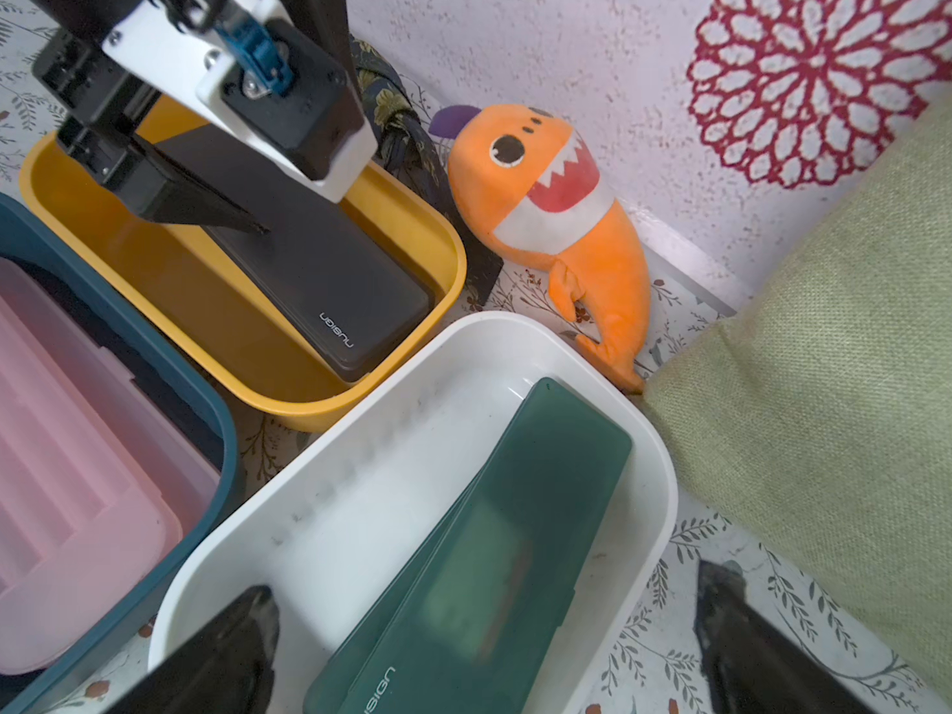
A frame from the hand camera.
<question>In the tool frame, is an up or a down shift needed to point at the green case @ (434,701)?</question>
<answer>down</answer>
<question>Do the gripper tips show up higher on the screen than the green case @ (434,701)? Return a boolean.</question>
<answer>true</answer>
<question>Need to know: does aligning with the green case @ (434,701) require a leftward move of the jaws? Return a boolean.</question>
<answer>true</answer>
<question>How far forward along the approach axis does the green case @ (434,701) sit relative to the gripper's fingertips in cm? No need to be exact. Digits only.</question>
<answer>5</answer>
